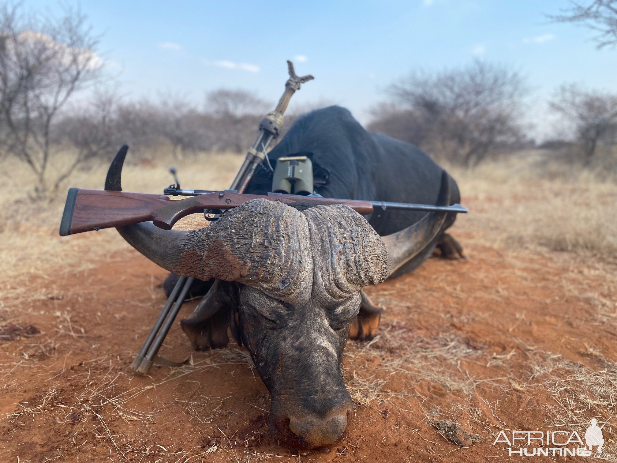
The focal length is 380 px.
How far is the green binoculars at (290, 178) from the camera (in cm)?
278.9
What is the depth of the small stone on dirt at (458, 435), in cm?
198.9
